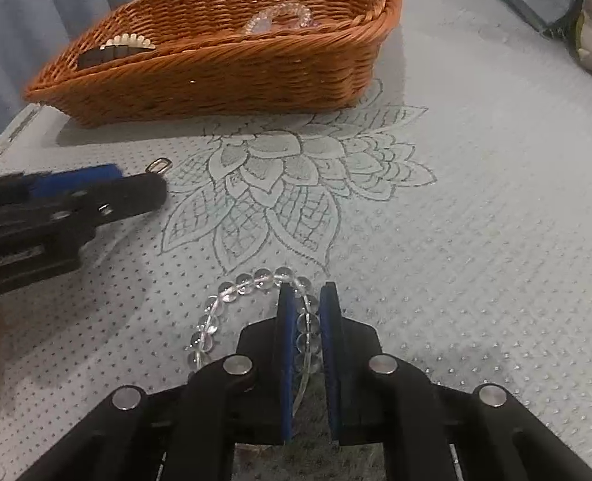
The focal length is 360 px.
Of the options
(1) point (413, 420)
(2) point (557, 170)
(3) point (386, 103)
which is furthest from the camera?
(3) point (386, 103)

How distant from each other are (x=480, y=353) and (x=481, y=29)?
32.1cm

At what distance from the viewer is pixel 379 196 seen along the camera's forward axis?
0.518 ft

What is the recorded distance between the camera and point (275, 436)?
0.068 metres

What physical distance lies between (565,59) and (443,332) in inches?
12.49

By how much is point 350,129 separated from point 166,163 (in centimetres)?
11.0

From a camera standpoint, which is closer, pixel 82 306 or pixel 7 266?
pixel 7 266

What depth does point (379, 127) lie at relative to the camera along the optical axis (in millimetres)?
188

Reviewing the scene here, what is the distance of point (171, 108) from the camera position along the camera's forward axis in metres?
0.218

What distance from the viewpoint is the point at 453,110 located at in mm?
191

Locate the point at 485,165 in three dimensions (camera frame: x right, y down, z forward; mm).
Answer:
(97, -37, 161)

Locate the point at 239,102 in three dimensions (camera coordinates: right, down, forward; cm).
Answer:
(-3.4, -8.3, 20.2)

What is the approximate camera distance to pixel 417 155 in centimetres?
17.0

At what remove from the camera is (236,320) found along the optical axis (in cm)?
13.2

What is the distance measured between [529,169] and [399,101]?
0.090 metres

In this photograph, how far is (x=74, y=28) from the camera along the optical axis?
573mm

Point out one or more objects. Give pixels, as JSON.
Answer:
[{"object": "clear bead bracelet", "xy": [223, 298]}]

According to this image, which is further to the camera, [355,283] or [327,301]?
[355,283]
